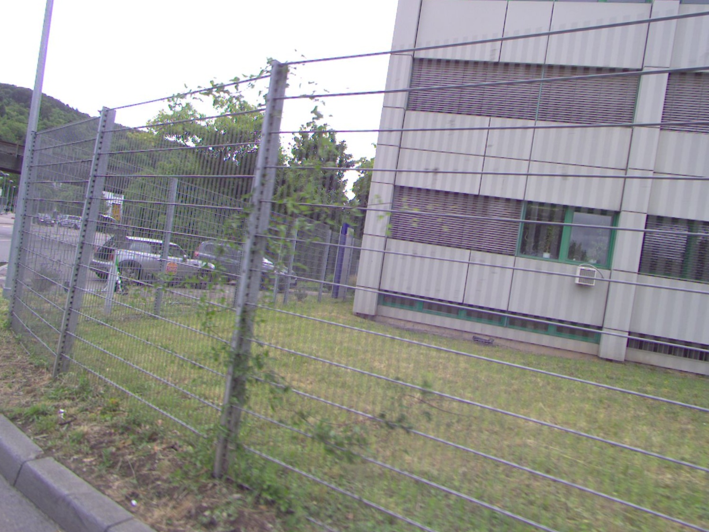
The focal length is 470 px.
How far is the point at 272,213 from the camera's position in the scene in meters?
2.84

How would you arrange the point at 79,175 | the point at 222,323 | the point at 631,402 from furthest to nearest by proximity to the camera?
the point at 222,323 > the point at 631,402 > the point at 79,175

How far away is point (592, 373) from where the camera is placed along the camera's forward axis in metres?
9.52

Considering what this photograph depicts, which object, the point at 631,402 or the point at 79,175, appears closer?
the point at 79,175

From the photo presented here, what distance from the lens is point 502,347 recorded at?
1282 cm

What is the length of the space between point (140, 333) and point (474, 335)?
1008 centimetres

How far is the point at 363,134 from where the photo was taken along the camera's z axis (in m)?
2.47

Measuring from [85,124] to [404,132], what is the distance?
4.02 m

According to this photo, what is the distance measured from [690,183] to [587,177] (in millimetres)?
356

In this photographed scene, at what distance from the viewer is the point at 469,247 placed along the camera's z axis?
566 inches

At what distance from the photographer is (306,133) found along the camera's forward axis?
8.84 feet

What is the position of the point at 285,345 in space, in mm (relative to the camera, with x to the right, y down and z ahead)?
(-1040, 1177, 7259)

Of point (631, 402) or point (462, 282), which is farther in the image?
point (462, 282)

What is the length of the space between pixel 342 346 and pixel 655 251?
10516 millimetres

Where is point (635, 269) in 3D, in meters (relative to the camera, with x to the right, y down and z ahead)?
(7.94, 0.08, 12.54)

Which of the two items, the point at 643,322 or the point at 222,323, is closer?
the point at 222,323

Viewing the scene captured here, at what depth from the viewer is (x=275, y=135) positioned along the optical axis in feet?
9.34

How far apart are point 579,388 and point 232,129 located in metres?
6.55

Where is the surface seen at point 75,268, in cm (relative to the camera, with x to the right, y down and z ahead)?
(-252, 2, 449)

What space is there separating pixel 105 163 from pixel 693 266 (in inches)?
561

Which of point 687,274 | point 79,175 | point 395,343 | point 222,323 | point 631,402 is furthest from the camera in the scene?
point 687,274

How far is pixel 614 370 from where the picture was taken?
34.1 ft

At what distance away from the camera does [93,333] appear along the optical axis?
6710 mm
